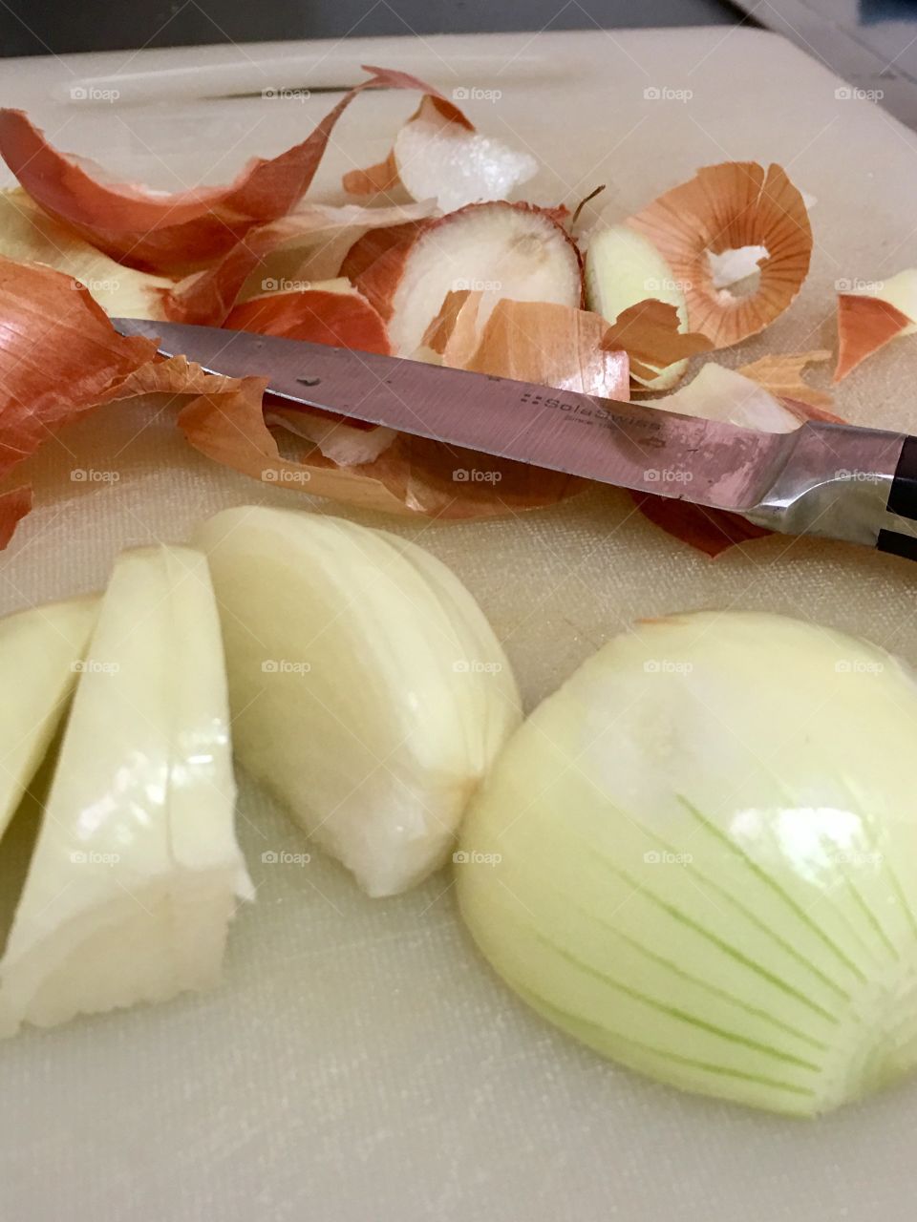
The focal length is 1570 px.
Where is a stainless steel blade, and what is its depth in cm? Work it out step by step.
Position in the image: (501, 417)
Edge pixels: (118, 328), (774, 475)
Span in pixels = sqrt((774 - 118)^2 + (475 - 328)^2) = 672 px
Physical span ≈ 14.4 cm
Distance from the camera = focal length * physical span / span in pixels = 1570 * 14.4 / 672 = 33.6 cm
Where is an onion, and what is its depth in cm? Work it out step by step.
Position in the image: (358, 685)
Edge pixels: (274, 510), (443, 862)
Span in pixels = sqrt((443 - 274)^2 + (862 - 510)^2) = 390 px
Physical span ≈ 7.3 cm
Distance from the camera = focal length * physical span / span in pixels = 1570 * 7.3 / 390 = 29.4 cm
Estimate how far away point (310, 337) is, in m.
0.36
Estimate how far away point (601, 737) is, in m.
0.28
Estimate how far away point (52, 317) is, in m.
0.33
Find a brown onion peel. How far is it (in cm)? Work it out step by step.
Position in the image: (729, 227)
Edge pixels: (716, 166), (749, 335)
Span in pixels = sqrt((749 - 716)^2 + (335 - 166)^2) = 172 px
Physical span ≈ 4.2 cm
Distance from the camera = focal length * physical span / span in pixels = 1570 * 4.2 / 172 = 38.3 cm
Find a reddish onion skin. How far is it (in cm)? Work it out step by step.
Position in the image: (314, 319)
Edge pixels: (232, 309), (384, 327)
Span in pixels = sqrt((384 - 232)^2 + (327 - 309)^2) = 153 px
Physical span ≈ 3.5 cm
Distance from the camera = focal length * physical span / span in pixels = 1570 * 3.5 / 153 = 35.9 cm
